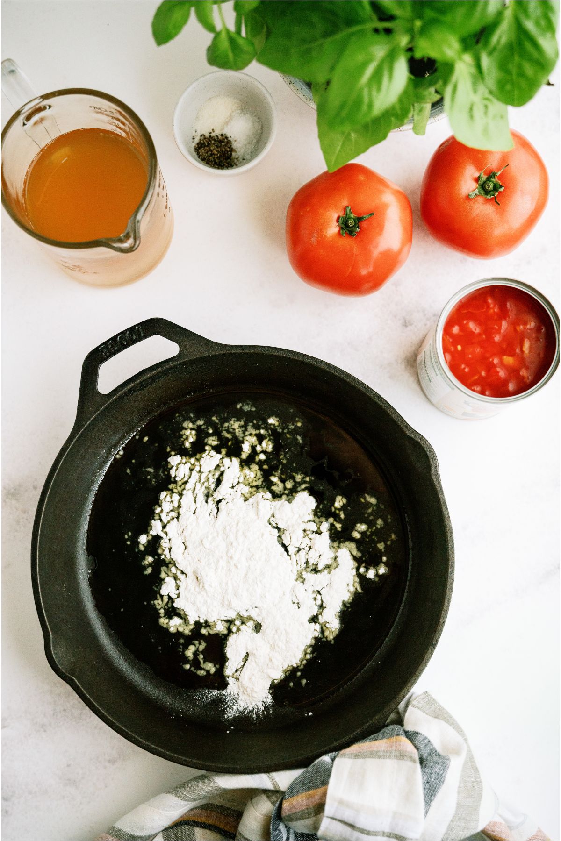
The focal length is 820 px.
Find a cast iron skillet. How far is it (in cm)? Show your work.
Location: (108, 654)
Opposite edges: (146, 321), (307, 762)
Apparent size = √((307 - 146)² + (762 - 321)²) = 469 px
True size ≈ 33.2 cm
Distance from the camera = focal length · true size / apparent size = 820 · 33.2 / 469 = 58.0 cm
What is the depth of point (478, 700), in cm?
60.6
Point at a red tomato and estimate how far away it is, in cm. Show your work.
Location: (360, 235)
Opposite edges: (299, 276), (397, 187)
Apparent size = √((397 - 299)² + (276 - 187)²) = 132 px
True size ≈ 8.9 cm
Distance from the camera = focal length · true size / apparent size = 820 · 8.9 / 132 = 55.3 cm
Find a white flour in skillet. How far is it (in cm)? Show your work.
Location: (247, 567)
Opposite edges: (192, 425), (285, 670)
Apparent size = √((285 - 192)² + (670 - 425)²) = 262 px
True size ≈ 18.5 cm
Distance from the camera = focal length · true size / apparent size = 820 · 18.5 / 262 = 57.9 cm
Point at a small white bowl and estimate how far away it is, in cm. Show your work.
Location: (224, 89)
Opposite edges: (173, 125), (273, 103)
Apparent size = √((273 - 173)² + (125 - 103)²) = 102 px
True size ≈ 7.4 cm
Distance from the camera = focal length · true size / apparent size = 820 · 7.4 / 102 = 59.5 cm
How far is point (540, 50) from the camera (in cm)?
40.2
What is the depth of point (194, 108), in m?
0.59
